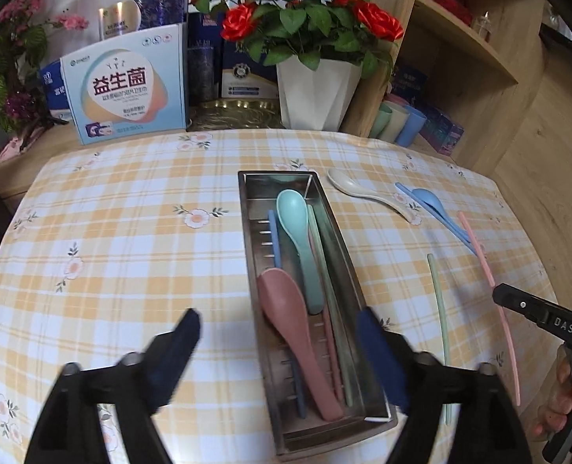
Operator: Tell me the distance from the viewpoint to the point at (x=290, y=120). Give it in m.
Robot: 0.451 m
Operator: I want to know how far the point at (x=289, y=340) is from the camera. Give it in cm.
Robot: 18.8 cm
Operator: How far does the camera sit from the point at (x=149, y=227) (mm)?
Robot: 253 mm
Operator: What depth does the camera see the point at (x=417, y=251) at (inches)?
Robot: 11.8 in
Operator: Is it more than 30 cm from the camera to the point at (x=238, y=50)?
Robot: yep
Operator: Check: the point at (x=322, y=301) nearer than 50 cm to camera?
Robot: yep
